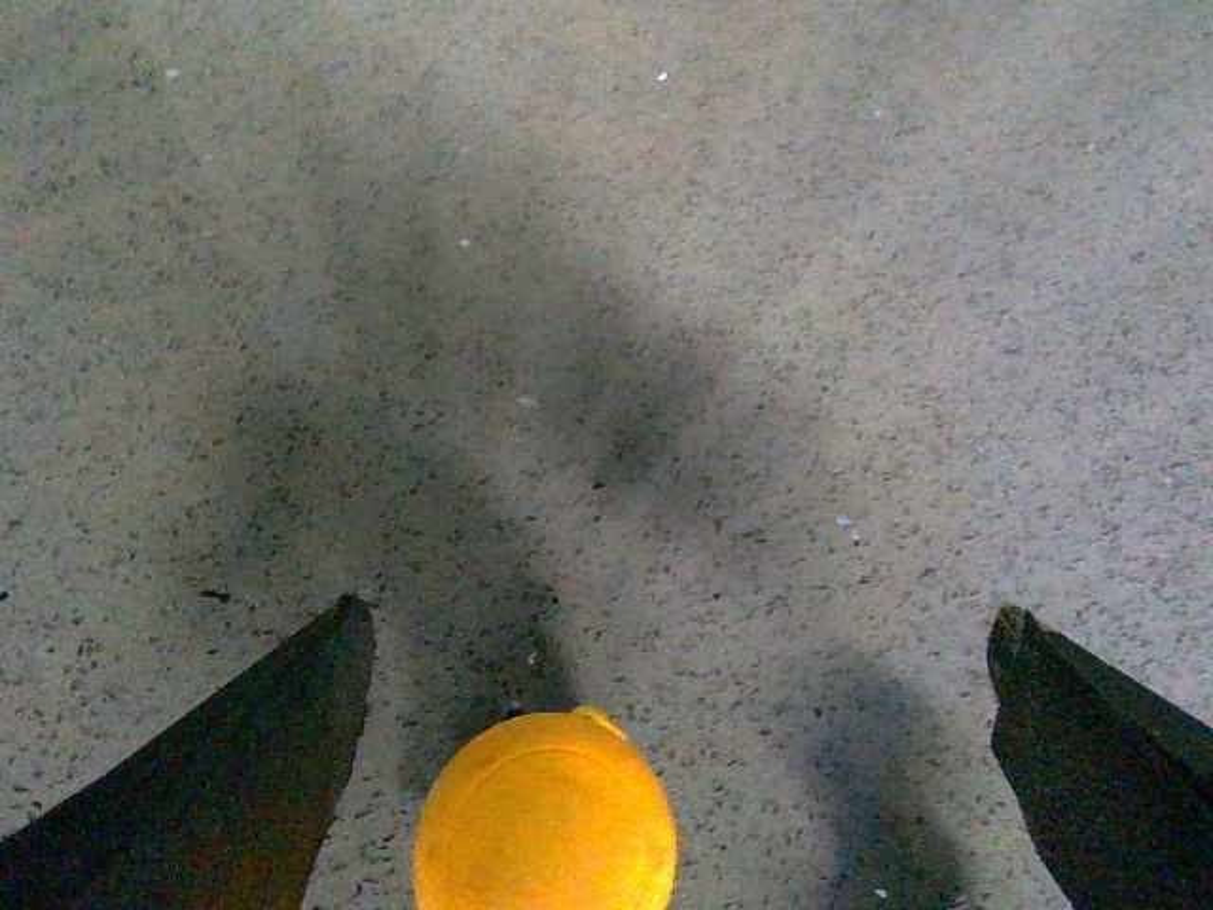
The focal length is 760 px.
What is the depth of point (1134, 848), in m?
0.075
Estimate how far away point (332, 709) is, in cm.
8.7
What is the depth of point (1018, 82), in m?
0.313
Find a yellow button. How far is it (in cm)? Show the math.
Pixel: (546, 812)
Edges: (423, 807), (671, 807)
Size in the image = 671 - 423 = 248 px
True size ≈ 3.4 cm
Distance from the camera = focal length * true size / size in the image = 760 * 3.4 / 248 = 10.4 cm
